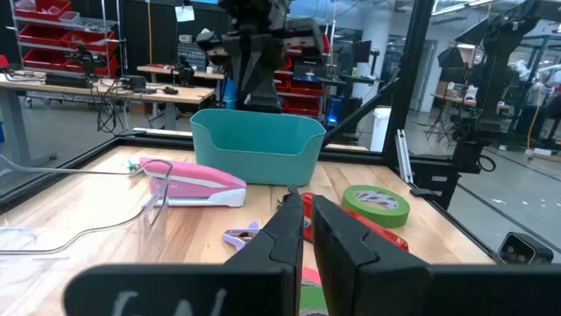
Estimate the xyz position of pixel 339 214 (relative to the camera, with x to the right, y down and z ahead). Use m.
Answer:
(0.017, 0.016, 0.086)

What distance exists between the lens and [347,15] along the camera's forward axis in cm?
403.7

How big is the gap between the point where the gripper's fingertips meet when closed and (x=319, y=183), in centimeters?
52.3

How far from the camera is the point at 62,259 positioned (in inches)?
13.42

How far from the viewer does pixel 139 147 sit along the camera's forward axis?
2.416 ft

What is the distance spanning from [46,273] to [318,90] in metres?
3.15

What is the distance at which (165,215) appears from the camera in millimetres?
430

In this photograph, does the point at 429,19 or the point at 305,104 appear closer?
the point at 429,19

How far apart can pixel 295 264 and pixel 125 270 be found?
3.5cm

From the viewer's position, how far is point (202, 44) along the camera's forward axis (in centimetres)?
42.7

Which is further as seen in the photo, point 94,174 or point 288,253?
point 94,174

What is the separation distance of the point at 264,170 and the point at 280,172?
1.30 inches

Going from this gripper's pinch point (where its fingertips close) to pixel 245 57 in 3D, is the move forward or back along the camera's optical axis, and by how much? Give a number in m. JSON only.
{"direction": "forward", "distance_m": 0.281}

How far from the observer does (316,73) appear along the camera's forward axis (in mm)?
3156

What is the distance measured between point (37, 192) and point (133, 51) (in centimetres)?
388.7

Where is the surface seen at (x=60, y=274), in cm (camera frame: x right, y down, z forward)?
(-25.2, 12.9, 31.8)

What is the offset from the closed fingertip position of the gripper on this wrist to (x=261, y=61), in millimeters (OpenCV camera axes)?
(-39, -153, 274)

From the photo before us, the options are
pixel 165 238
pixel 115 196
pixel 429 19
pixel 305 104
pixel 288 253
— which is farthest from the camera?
pixel 305 104

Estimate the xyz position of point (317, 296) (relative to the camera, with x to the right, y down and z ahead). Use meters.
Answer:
(0.031, 0.120, 0.252)

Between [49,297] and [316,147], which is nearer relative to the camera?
[49,297]

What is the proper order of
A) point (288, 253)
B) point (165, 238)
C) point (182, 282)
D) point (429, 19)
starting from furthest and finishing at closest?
point (429, 19) → point (165, 238) → point (288, 253) → point (182, 282)

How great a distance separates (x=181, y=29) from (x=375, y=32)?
2645 mm

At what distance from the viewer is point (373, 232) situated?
73 millimetres

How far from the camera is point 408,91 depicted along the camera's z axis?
708 mm

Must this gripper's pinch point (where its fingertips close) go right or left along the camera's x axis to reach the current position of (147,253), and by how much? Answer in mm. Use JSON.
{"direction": "left", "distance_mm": 174}

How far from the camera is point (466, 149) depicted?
736 millimetres

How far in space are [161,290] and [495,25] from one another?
2.971 ft
